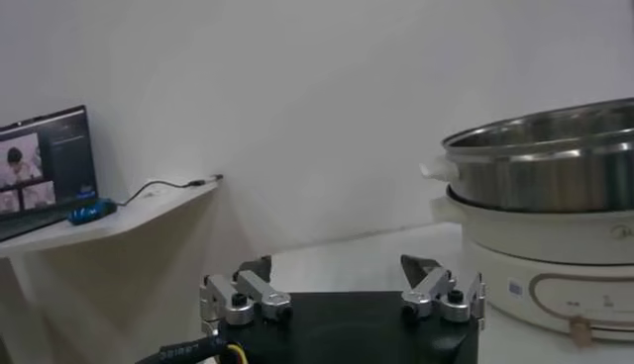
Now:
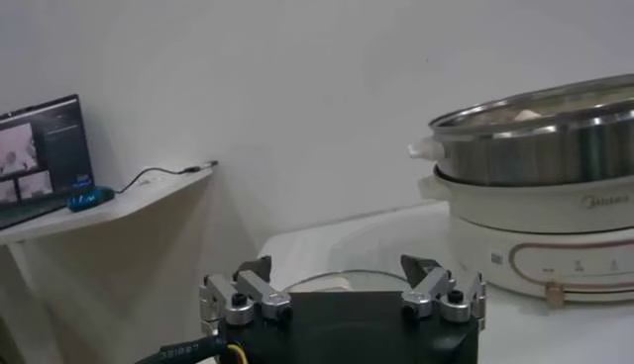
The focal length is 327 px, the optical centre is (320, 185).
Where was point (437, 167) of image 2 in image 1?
[450, 188]
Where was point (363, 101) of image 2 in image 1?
[372, 117]
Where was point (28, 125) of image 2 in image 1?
[35, 134]
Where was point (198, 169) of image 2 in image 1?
[203, 183]
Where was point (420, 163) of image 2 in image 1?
[432, 183]
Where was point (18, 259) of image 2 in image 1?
[18, 269]
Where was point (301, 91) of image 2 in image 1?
[309, 106]
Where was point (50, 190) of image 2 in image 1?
[52, 201]
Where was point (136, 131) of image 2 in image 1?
[142, 142]
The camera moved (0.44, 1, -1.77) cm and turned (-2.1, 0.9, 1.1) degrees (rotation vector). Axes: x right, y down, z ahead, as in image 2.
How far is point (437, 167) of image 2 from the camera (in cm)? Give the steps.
Match in image 1: (450, 188)
Lens distortion: small
Without the rotation = (450, 188) rotated by (2.1, -0.9, -1.1) degrees = (444, 174)
Parallax in x = 444 - 437 = 7 px, too small to triangulate
Estimated depth ≈ 48.6 cm
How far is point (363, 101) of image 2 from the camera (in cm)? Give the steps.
Match in image 1: (372, 117)
Lens distortion: small
Without the rotation = (372, 117) rotated by (2.1, -0.9, -1.1) degrees = (366, 104)
Parallax in x = 366 - 363 = 3 px, too small to triangulate
Estimated depth ≈ 74.5 cm
